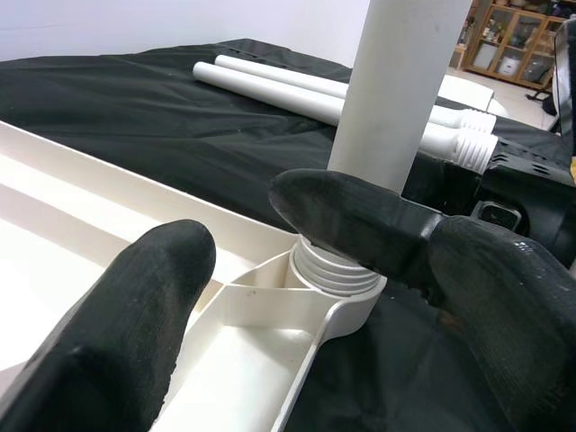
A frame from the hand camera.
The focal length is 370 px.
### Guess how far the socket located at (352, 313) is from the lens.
about 7.4 inches

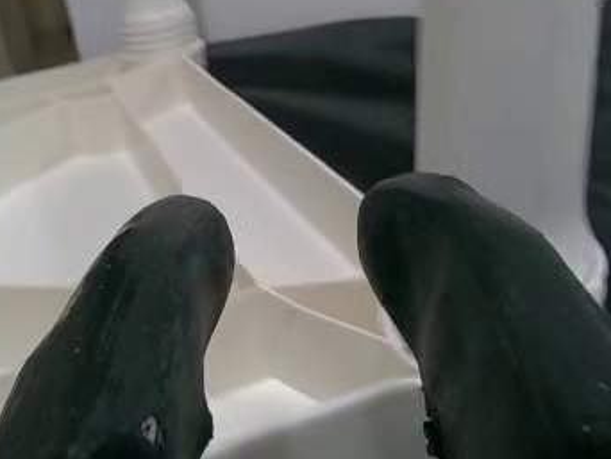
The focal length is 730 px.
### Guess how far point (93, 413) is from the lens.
about 2.4 inches

